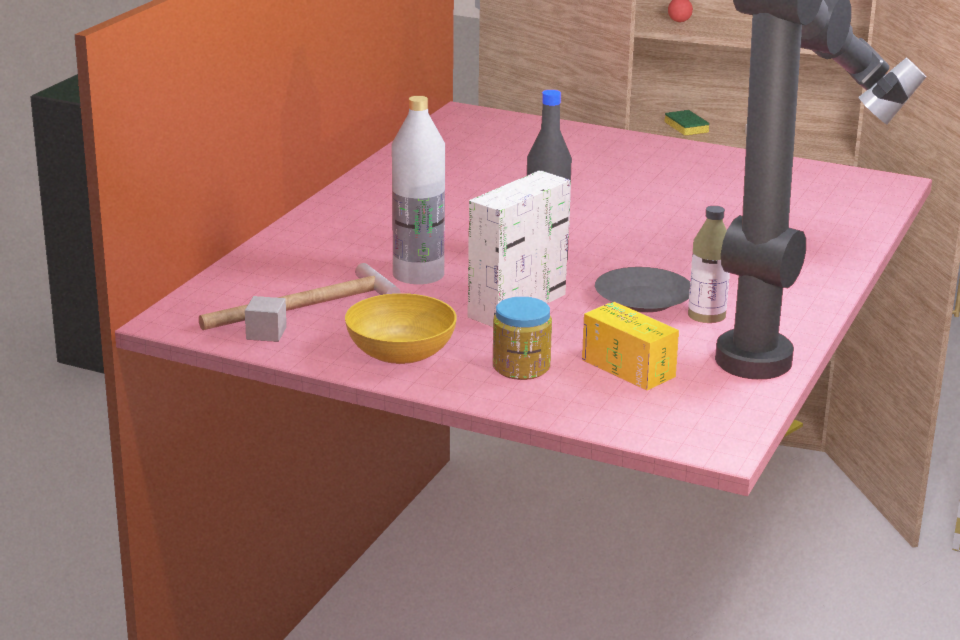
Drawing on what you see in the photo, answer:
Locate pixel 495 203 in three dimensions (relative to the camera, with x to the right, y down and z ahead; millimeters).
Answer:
(24, -181, 2735)

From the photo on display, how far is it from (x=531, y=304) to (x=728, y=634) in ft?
4.047

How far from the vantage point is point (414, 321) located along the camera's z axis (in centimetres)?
276.8

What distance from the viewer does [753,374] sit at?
265.0cm

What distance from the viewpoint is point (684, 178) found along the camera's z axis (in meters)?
3.405

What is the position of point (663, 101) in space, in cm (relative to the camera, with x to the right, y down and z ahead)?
(43.5, -51.9, 417.6)

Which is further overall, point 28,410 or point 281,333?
point 28,410

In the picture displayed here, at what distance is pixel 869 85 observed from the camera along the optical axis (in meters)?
2.825

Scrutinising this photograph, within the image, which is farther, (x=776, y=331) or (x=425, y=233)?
(x=425, y=233)

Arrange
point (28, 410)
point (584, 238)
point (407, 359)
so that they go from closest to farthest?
point (407, 359) < point (584, 238) < point (28, 410)

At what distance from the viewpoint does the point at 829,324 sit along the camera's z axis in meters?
2.832

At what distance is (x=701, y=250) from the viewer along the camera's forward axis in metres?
2.782

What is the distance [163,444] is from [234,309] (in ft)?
1.069

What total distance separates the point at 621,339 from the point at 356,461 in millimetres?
1212

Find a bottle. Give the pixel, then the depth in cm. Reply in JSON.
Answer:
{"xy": [418, 198], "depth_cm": 288.0}

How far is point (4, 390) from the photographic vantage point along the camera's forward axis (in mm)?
4483

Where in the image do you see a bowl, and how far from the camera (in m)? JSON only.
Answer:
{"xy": [400, 326], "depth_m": 2.767}

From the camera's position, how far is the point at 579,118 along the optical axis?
3920 millimetres

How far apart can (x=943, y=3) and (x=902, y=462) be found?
1017mm
